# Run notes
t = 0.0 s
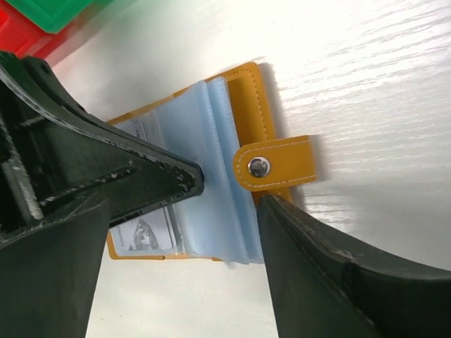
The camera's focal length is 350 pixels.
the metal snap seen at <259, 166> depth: 165 millimetres
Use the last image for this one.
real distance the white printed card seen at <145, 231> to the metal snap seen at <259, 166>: 112 millimetres
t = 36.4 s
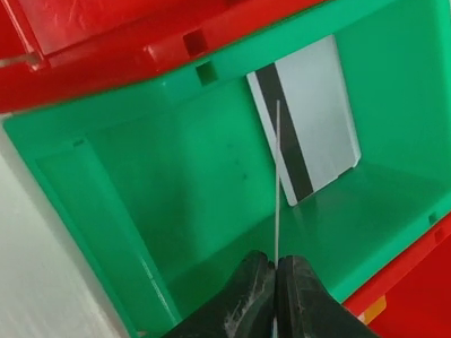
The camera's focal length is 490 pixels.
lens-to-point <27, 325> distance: 224 millimetres
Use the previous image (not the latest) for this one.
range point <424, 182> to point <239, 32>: 113 millimetres
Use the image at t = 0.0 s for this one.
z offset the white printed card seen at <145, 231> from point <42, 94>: 74 millimetres
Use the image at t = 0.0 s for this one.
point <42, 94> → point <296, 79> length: 126 millimetres
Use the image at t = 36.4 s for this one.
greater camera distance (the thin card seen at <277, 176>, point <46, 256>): the thin card seen at <277, 176>
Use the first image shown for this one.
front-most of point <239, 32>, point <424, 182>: point <424, 182>
